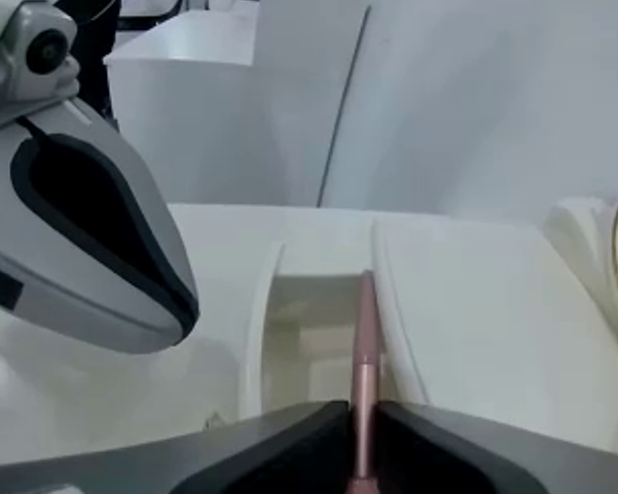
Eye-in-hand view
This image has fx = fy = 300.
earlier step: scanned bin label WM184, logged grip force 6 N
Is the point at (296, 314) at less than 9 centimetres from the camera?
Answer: no
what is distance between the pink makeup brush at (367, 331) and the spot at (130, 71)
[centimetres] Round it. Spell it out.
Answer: eighty-two centimetres
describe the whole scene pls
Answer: A wrist camera looks past dark gripper fingers holding a slim pink item with a shiny section. Behind it is a white surface with an open cream-coloured compartment, and pale grey panels stand further back. A grey and black robot part with a small camera-like lens comes in from the left.
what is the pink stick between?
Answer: It's between the two dark gripper fingers at the bottom of the view.
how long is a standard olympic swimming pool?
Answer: 50 metres
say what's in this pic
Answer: A gripper holds a slim pink stick-like item over an open white compartment, with another grey and black robot part at the left.
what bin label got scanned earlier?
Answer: WM184
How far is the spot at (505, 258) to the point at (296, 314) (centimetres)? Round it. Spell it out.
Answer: twelve centimetres
